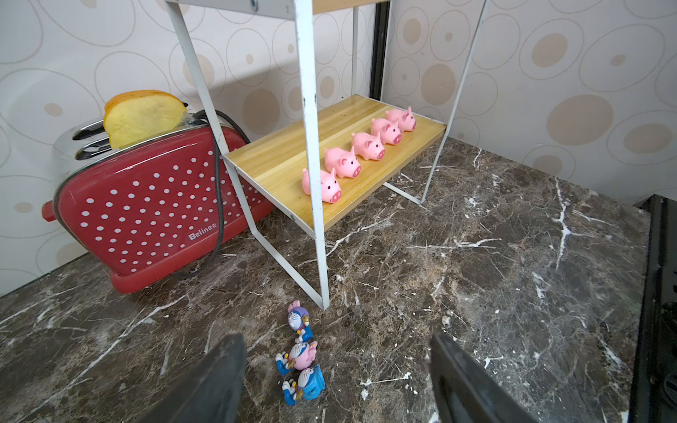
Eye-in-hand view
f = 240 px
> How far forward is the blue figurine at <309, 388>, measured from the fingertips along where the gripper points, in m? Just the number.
0.089
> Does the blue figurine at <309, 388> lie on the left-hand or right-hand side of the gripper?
left
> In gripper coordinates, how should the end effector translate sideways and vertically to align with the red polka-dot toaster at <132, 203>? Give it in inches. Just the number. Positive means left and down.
(10.4, 1.6)
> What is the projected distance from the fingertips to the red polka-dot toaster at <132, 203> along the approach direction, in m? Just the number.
0.215
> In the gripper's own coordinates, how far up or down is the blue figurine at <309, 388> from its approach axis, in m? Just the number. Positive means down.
0.196
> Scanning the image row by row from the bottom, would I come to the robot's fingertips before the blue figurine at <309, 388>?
no
